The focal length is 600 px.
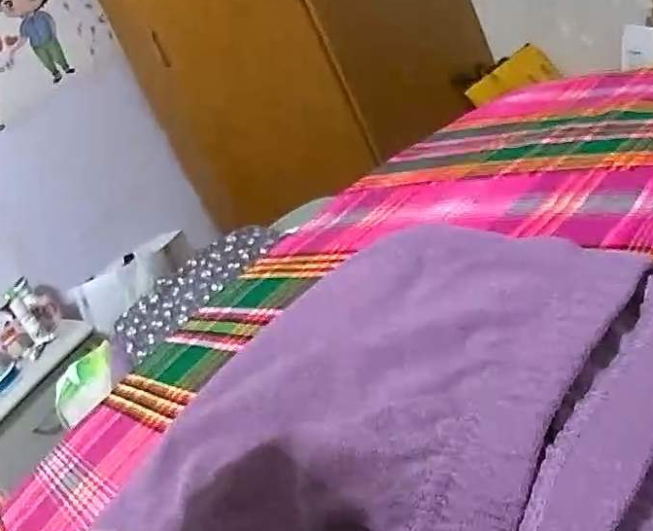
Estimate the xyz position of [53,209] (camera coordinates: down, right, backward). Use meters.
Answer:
(-0.217, -0.825, -1.692)

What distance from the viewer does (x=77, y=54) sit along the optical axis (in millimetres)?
1735

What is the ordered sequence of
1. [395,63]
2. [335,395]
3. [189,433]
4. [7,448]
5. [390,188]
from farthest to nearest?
1. [395,63]
2. [7,448]
3. [390,188]
4. [189,433]
5. [335,395]

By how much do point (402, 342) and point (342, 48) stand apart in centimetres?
119.2

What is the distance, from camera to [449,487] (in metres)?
0.14

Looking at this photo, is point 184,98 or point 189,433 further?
point 184,98

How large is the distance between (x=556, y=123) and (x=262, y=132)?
1044 millimetres

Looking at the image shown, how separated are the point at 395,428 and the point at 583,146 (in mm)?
323

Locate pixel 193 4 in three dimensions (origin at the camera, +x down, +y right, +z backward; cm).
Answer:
(-63.5, -33.7, -131.9)

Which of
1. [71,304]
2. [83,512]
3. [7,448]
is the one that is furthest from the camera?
[71,304]

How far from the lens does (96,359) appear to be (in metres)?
0.78

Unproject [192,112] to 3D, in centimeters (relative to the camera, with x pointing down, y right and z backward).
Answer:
(-40.6, -35.1, -149.8)

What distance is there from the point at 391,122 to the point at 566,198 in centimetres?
108.7

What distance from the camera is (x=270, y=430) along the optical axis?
217mm

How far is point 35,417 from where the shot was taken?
3.878 ft

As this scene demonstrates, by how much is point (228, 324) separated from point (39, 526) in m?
0.18

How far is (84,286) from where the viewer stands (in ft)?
5.22

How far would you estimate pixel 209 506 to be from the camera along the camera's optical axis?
0.20 metres

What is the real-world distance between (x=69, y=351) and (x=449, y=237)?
118.2cm

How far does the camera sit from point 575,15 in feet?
4.51

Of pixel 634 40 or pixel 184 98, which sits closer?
pixel 634 40

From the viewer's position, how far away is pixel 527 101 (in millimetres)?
610
